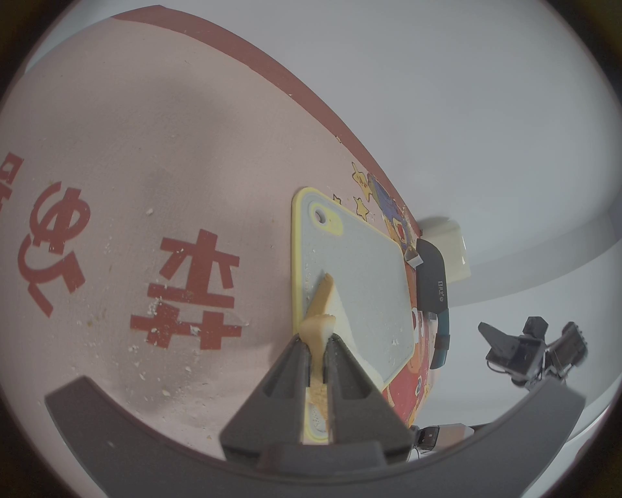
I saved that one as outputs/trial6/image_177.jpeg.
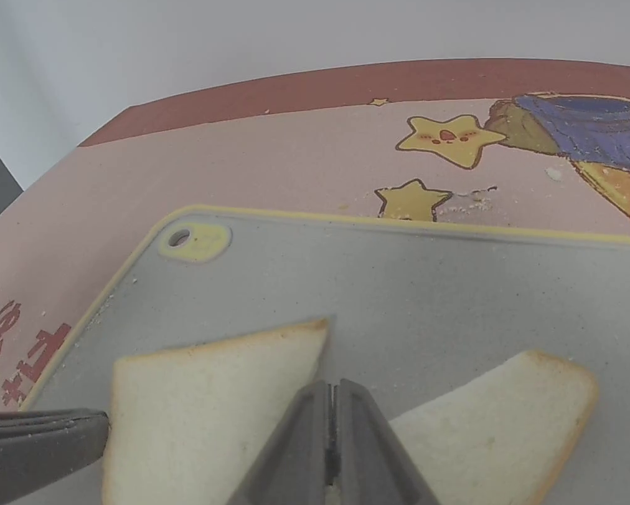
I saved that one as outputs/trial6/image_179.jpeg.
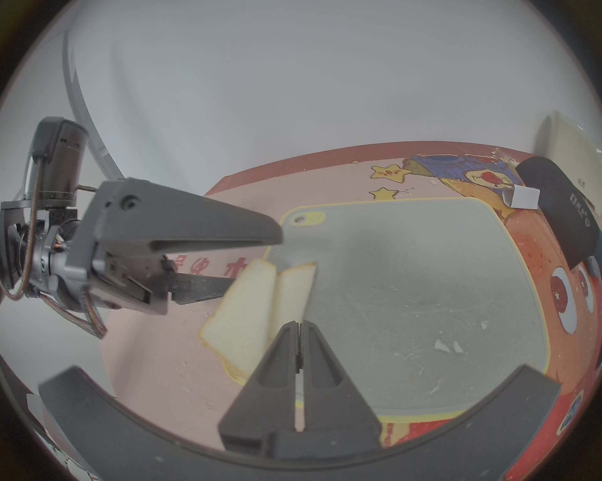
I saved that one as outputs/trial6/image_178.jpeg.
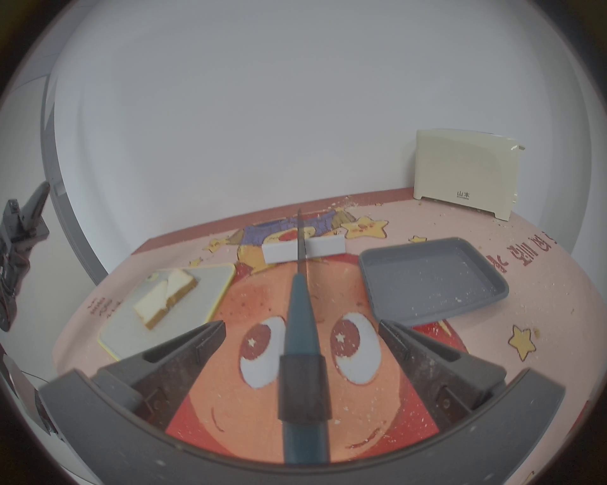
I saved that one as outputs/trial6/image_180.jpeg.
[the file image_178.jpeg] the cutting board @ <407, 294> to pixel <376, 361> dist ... 4.9 centimetres
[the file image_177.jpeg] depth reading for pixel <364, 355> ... 13.5 centimetres
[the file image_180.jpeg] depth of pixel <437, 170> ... 31.8 centimetres
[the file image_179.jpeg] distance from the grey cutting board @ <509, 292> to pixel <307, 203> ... 10.3 centimetres
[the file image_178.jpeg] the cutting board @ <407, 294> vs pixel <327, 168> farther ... pixel <327, 168>
